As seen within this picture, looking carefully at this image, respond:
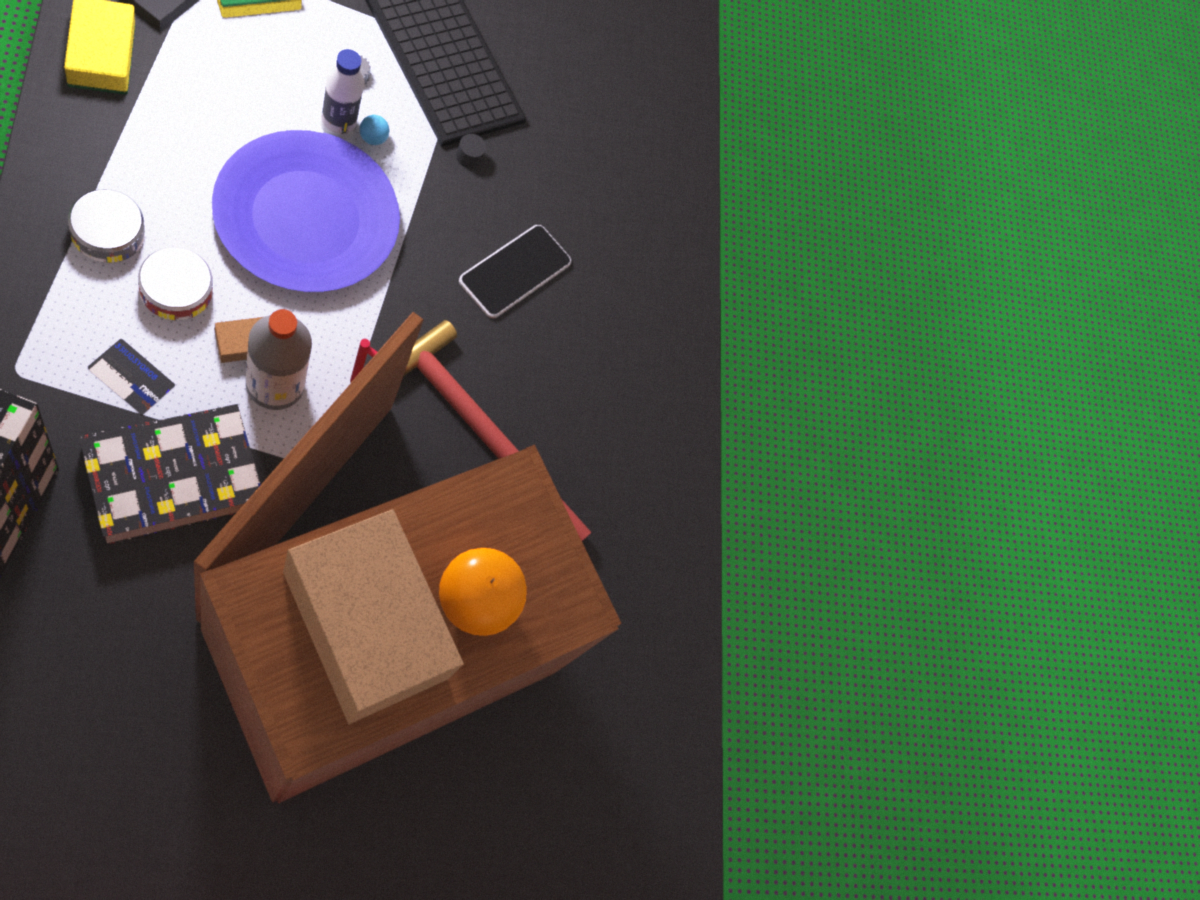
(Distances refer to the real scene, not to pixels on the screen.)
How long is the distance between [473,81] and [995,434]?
4.705 ft

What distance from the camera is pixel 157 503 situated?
138.9cm

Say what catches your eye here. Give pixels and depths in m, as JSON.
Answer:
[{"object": "sponge", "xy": [100, 46], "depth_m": 1.552}, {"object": "bottle", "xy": [343, 95], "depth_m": 1.559}]

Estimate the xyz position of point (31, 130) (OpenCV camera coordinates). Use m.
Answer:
(-0.698, -0.392, 1.532)

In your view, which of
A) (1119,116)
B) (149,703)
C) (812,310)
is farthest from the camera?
(1119,116)

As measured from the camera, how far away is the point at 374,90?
5.546 feet

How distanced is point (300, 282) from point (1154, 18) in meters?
2.616

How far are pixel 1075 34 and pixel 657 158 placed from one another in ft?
6.001

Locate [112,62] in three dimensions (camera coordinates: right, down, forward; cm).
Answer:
(-60.6, -48.1, 154.9)

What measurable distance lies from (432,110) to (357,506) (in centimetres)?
56.8

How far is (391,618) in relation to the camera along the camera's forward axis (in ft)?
3.644

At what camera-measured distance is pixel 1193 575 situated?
264.8cm

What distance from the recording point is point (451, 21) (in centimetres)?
174.4

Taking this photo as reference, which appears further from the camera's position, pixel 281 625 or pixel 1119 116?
pixel 1119 116

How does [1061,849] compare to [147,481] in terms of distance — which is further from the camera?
[1061,849]

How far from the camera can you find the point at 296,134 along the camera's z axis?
5.281 feet

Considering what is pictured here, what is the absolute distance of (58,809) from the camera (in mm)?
1291

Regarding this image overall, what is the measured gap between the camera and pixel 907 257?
2717 mm
